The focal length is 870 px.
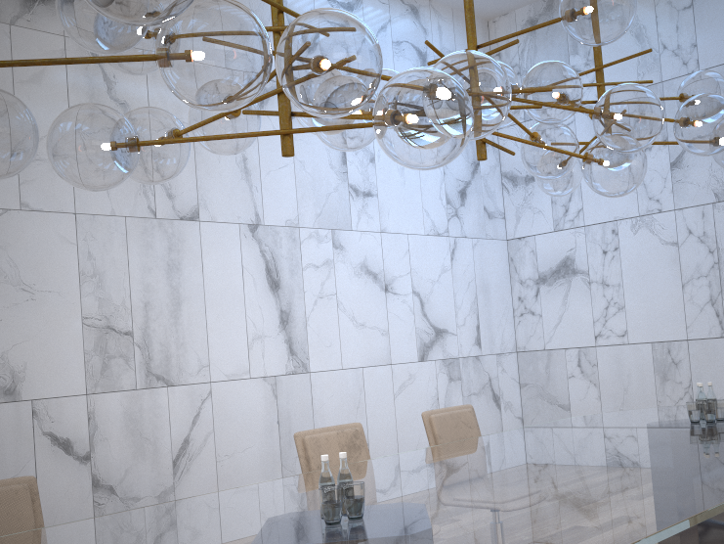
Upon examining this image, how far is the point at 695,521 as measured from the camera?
7.90 ft

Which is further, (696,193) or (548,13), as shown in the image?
(548,13)

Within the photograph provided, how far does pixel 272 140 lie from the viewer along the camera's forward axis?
24.4 ft

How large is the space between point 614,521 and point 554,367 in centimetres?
684

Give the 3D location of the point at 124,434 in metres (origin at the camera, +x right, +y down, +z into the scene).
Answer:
(-1.67, 1.15, 6.17)

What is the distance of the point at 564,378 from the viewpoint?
905 centimetres

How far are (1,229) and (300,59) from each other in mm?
4181

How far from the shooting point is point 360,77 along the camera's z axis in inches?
87.8

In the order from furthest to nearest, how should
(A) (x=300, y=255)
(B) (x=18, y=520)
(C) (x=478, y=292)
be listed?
(C) (x=478, y=292) > (A) (x=300, y=255) > (B) (x=18, y=520)

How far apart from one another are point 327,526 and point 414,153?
1.23 metres

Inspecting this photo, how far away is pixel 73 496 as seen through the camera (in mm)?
5864

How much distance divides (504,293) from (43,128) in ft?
17.0

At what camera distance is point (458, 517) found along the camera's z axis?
2.72 m

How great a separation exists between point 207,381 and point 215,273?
0.84m

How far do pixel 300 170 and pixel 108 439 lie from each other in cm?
283

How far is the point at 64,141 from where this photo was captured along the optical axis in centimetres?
275

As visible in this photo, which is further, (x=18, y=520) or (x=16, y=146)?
(x=18, y=520)

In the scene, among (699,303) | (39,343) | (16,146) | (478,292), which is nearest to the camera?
(16,146)

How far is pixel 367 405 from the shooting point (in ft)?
25.7

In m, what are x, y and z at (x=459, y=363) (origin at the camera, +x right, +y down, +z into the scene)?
(1.00, 0.93, 8.80)

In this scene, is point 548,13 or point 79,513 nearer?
point 79,513

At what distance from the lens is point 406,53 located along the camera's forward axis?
880 cm

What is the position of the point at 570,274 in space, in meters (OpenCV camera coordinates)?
(2.19, 0.02, 9.01)
